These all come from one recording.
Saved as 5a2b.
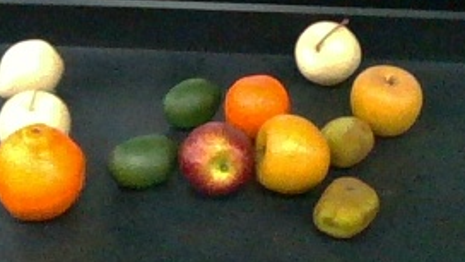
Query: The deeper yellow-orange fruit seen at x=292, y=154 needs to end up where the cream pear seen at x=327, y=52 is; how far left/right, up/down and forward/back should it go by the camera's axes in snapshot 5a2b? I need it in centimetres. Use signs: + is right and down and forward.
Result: (8.5, -12.5, 23.3)
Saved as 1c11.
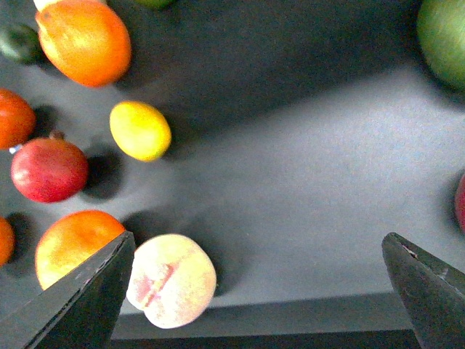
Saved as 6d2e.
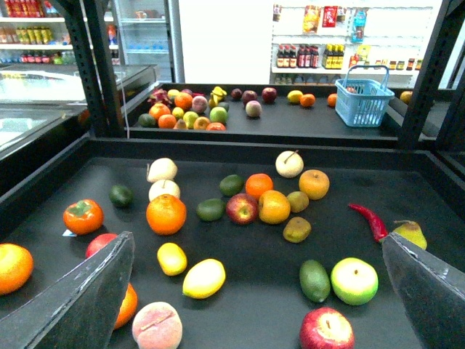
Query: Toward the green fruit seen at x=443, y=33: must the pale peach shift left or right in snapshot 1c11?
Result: right
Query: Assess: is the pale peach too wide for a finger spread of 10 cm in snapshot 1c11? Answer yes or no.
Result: no
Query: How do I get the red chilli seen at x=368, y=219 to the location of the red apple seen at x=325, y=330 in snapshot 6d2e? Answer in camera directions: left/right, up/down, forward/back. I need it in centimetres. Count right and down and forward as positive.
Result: (-22.3, 12.7, -33.1)
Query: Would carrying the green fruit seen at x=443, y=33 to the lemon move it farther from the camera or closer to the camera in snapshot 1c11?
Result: farther
